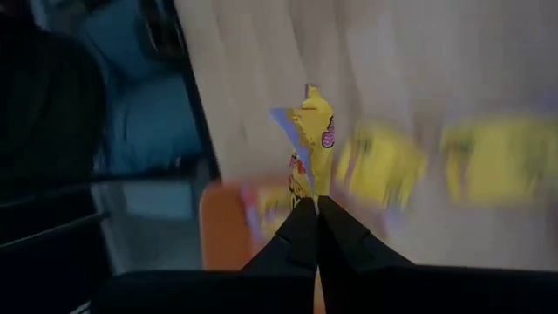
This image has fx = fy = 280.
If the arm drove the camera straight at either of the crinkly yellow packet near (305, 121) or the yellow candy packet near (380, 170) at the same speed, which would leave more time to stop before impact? the yellow candy packet
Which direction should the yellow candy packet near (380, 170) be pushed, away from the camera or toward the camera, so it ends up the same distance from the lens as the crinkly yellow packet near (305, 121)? toward the camera
